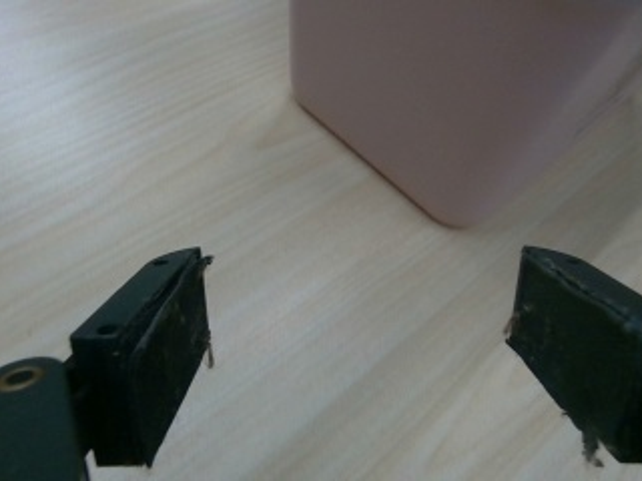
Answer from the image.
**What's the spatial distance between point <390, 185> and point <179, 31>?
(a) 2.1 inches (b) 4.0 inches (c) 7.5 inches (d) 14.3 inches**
(c)

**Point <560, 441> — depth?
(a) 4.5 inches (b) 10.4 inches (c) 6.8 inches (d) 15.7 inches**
(c)

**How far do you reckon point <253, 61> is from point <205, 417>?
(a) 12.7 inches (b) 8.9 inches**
(b)

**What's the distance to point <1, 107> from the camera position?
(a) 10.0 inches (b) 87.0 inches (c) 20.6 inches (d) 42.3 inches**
(a)

